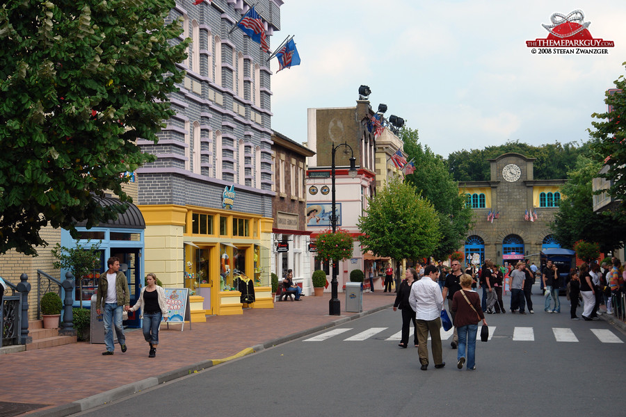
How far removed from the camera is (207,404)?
33.1ft

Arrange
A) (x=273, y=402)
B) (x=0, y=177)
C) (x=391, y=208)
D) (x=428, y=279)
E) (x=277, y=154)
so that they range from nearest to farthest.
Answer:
(x=0, y=177) < (x=273, y=402) < (x=428, y=279) < (x=277, y=154) < (x=391, y=208)

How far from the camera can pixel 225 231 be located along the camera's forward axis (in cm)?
2808

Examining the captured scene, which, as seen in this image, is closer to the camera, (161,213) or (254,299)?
(161,213)

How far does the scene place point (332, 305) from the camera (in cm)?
2631

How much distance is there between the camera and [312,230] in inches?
2108

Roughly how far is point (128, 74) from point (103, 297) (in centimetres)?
736

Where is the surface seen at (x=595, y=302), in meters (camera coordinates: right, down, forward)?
(9.06, 3.03, 25.02)

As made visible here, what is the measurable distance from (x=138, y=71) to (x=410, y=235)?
39378 millimetres

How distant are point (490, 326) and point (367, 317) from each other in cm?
596

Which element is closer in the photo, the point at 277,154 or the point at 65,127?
the point at 65,127

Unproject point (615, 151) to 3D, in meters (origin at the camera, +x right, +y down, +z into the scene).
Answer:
(7.64, -1.43, 19.69)

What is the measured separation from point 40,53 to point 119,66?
3.07ft

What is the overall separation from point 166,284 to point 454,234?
169 feet

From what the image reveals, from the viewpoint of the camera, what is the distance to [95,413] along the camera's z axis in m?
9.74

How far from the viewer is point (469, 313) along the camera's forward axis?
1281cm

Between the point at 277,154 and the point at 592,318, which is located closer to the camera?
the point at 592,318

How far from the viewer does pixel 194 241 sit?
83.5 ft

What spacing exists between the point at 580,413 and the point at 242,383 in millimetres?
5013

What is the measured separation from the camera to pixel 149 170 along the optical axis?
23.3 meters

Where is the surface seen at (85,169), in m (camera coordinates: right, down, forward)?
(-2.74, -0.47, 9.41)

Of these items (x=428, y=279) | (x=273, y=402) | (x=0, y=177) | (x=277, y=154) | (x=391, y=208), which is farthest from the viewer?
(x=391, y=208)

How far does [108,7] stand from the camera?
9125 mm
